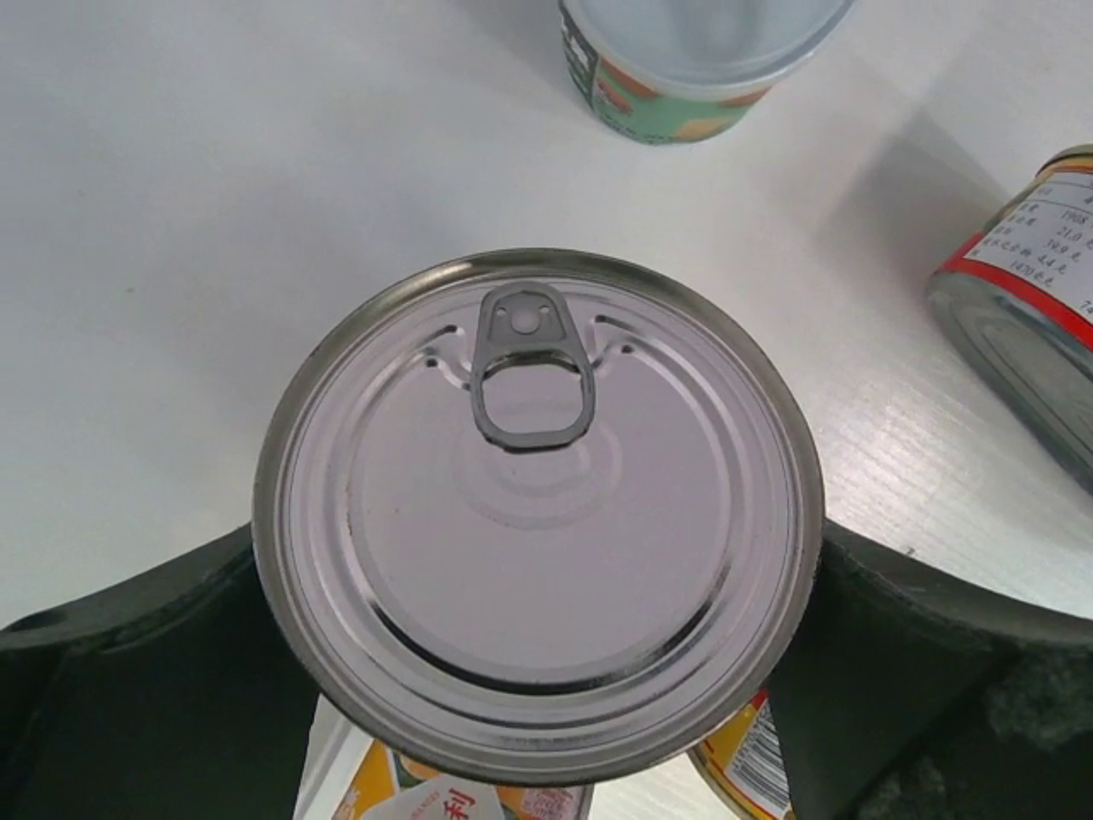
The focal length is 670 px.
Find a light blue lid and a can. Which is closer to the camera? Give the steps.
Light blue lid: pixel (685, 46), depth ≈ 13.8 cm
Can: pixel (540, 487), depth ≈ 9.5 cm
Comparison: 9.5 < 13.8
Answer: can
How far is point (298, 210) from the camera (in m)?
0.211
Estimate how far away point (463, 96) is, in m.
0.203
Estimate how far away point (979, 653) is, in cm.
6.2
